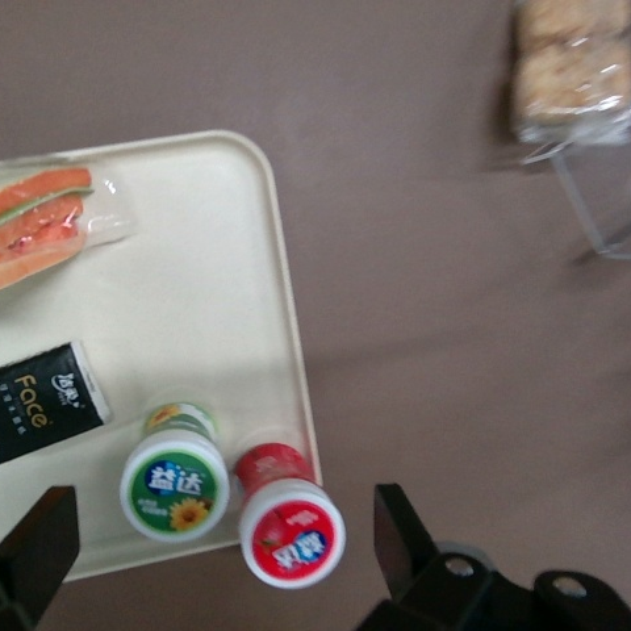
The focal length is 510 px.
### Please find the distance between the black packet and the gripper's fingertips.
Around 0.189 m.

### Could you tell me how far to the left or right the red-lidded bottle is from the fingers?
0.024 m to the right.

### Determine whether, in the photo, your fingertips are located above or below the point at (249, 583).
Above.

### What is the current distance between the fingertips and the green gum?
Around 0.108 m.

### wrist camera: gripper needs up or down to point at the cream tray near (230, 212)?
Up.

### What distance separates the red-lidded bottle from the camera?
Around 0.265 m.

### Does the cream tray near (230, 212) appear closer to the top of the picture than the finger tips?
Yes.

